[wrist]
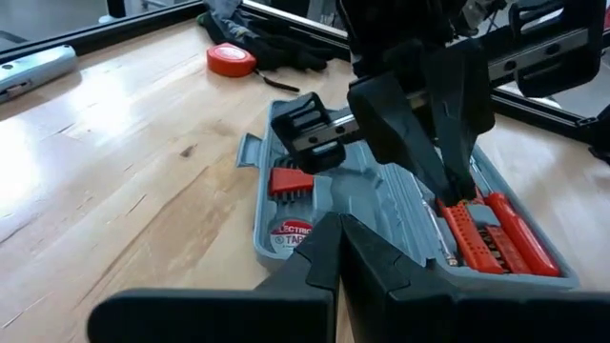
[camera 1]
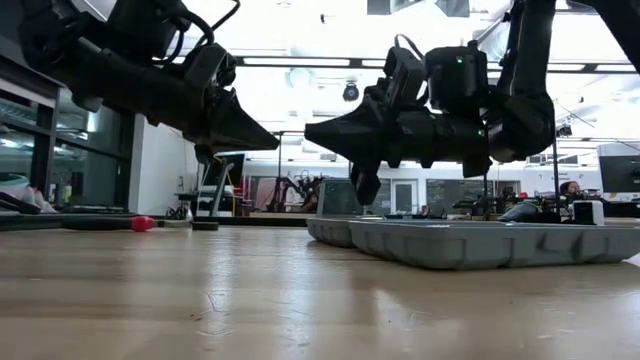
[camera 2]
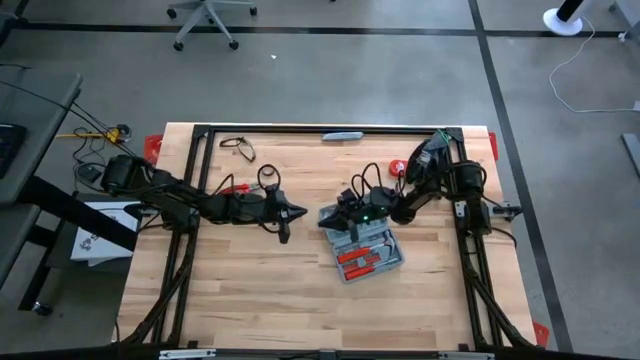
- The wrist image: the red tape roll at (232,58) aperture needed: 64 millimeters.
